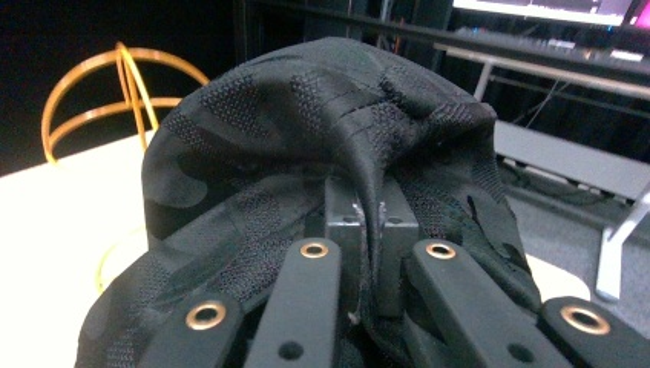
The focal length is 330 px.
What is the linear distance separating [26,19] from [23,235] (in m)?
0.81

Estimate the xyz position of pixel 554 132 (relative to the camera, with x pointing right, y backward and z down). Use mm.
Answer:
(1079, -1553, -239)

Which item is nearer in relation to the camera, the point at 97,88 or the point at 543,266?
the point at 543,266

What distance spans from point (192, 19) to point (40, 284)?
126.8cm

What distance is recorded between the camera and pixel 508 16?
1392mm

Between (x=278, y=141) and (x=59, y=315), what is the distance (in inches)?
15.07

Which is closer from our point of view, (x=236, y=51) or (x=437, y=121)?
(x=437, y=121)

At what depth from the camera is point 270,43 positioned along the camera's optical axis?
1.62 meters

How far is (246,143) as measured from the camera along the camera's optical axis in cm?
11.5

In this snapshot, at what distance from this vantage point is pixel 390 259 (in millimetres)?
84

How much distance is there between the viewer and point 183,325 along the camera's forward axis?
0.06m

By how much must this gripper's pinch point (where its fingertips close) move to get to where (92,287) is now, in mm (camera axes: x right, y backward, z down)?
(-274, -266, 112)

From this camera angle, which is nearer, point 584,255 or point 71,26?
point 71,26

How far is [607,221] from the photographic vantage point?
5.417 ft

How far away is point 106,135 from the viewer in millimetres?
1167

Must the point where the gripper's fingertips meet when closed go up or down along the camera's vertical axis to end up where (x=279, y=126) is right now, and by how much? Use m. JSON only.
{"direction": "up", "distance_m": 0.025}

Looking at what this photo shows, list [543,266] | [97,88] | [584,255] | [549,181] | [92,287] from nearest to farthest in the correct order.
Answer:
1. [92,287]
2. [543,266]
3. [97,88]
4. [584,255]
5. [549,181]

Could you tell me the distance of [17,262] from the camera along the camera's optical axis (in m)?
0.40

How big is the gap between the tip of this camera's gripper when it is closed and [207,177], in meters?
0.06

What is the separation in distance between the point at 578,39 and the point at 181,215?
166.2cm

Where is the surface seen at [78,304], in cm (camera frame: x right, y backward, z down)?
(-26.6, -35.8, 13.1)

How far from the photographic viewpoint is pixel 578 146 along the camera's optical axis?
1.45 metres

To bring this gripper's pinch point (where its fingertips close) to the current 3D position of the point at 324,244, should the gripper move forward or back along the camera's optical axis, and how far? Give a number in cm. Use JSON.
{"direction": "back", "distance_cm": 3.6}

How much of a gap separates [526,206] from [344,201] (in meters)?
1.93

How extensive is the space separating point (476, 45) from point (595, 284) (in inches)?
40.79

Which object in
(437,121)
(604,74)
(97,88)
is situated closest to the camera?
(437,121)

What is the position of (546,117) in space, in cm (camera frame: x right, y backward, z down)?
(104.1, -155.1, -31.1)
